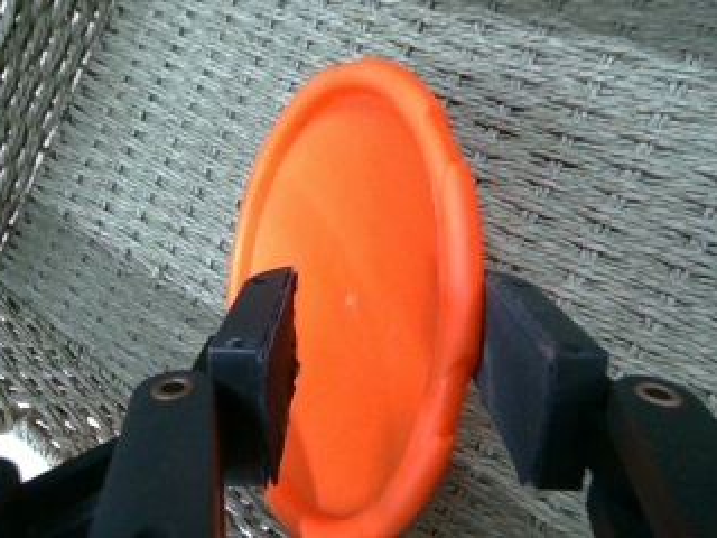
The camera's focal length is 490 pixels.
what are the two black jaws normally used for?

gripping and holding objects

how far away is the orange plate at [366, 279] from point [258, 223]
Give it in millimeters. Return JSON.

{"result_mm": 65}

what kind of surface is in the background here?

It's a grey woven surface, like wicker or coarse fabric.

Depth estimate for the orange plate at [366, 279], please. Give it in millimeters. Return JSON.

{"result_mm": 161}

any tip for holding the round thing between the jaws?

grip gently by the rim

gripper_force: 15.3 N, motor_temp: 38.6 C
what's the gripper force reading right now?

The gripper force is reading 15.3 N.

